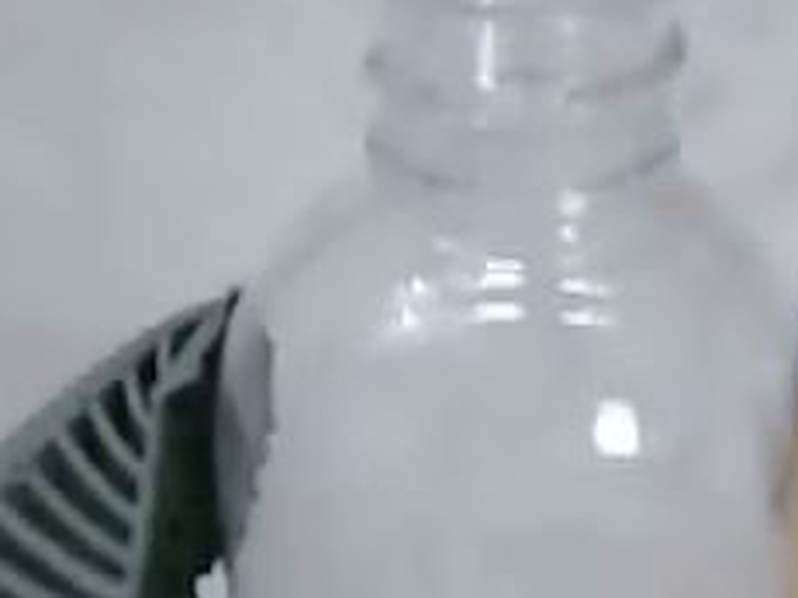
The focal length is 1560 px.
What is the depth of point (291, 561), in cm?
11.4
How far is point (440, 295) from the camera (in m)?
0.116
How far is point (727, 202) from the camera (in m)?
0.206
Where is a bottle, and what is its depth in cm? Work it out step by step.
Position in the image: (513, 413)
Edges: (222, 432), (796, 432)
Apparent size = 796 - 222 = 574 px
True size ≈ 4.2 cm
Distance = focal length * true size / apparent size = 1560 * 4.2 / 574 = 11.4 cm
